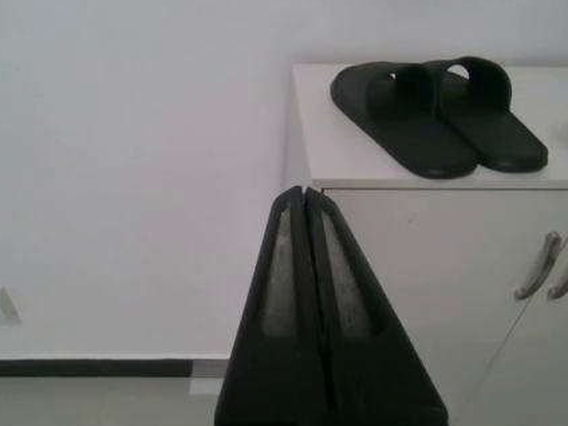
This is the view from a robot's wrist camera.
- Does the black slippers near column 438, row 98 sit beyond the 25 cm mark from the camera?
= Yes.
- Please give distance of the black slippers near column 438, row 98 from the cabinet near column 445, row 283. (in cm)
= 15.2
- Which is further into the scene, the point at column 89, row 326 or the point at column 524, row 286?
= point at column 89, row 326
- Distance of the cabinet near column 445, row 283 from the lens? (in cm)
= 36.6
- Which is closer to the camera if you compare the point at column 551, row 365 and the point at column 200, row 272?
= point at column 551, row 365
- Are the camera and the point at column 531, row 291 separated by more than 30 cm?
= Yes.
